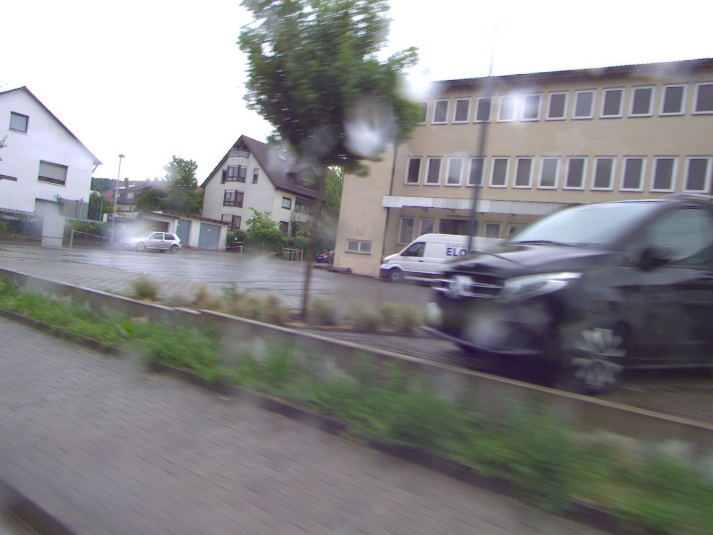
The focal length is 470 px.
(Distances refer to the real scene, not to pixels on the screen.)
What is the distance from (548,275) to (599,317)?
56 cm

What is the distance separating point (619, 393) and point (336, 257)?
23796mm

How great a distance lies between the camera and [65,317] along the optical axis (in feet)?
21.2

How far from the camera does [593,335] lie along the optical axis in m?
3.89

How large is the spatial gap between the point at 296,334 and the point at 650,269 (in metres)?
3.72

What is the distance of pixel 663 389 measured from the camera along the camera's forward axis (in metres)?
4.69

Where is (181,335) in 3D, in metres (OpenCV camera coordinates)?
(-2.12, 0.80, 5.75)

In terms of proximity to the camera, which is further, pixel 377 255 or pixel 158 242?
pixel 158 242

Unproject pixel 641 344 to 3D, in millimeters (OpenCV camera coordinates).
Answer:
(2512, 651, 4133)

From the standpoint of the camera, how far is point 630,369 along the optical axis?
4178 millimetres

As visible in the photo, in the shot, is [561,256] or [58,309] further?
[58,309]

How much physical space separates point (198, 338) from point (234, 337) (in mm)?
566

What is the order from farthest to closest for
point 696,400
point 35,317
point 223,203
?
point 223,203 > point 35,317 > point 696,400

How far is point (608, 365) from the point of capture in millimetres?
3979

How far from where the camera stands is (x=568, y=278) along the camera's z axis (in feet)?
13.1

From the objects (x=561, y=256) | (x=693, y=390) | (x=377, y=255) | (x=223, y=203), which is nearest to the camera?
(x=561, y=256)

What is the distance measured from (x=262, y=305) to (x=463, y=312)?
10.2 ft

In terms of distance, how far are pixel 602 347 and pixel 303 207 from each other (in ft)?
181

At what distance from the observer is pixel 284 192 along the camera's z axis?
52214 millimetres

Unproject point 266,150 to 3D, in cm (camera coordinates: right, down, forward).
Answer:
(-150, -186, 792)

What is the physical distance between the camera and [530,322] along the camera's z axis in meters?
3.85

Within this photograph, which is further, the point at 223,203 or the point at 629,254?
the point at 223,203

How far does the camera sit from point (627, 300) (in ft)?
12.9
